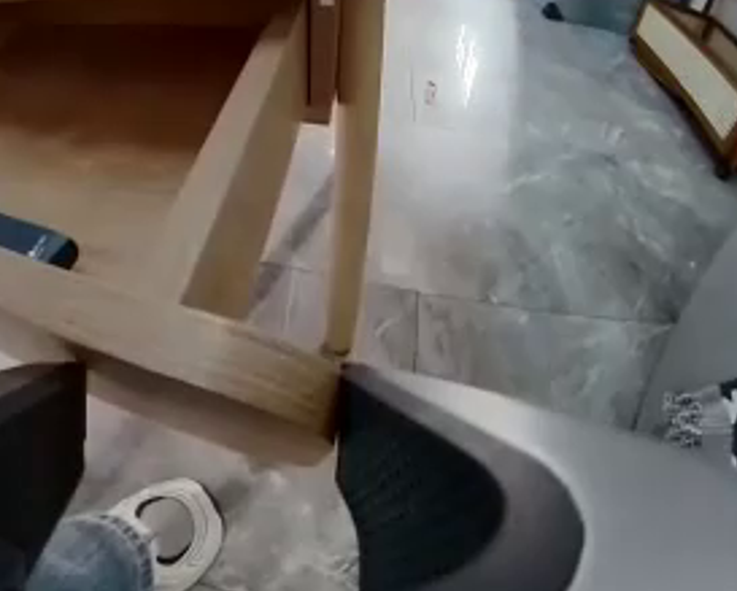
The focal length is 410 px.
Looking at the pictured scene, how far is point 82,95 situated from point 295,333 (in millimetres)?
397

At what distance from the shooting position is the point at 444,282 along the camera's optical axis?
1.981 ft

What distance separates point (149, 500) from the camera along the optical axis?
352 mm

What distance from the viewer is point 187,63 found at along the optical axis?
186 mm

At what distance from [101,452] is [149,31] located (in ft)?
1.482

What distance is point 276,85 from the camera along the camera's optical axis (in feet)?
0.511

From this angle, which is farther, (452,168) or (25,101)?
(452,168)

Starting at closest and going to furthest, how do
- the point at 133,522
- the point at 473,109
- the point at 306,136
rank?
the point at 133,522 < the point at 306,136 < the point at 473,109

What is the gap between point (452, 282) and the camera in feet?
1.991

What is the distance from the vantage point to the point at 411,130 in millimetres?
783

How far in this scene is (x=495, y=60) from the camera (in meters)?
0.999

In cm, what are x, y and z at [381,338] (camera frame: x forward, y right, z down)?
(54.3, 1.7, 5.4)

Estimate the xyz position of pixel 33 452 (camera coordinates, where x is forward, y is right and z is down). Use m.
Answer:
(0.061, -0.059, 0.035)

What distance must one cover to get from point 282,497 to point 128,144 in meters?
0.392

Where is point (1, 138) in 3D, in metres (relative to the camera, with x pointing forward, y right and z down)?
(0.141, -0.187, -0.072)

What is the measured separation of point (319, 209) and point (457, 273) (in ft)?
0.740

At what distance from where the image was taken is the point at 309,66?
0.756 feet

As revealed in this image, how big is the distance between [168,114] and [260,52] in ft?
0.184

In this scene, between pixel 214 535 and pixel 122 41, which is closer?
pixel 122 41

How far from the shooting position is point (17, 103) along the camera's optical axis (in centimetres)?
15.4

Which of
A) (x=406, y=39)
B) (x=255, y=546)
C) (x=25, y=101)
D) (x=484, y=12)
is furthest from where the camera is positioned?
(x=484, y=12)

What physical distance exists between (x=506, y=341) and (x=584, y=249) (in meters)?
0.234

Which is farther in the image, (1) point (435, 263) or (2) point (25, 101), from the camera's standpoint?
(1) point (435, 263)
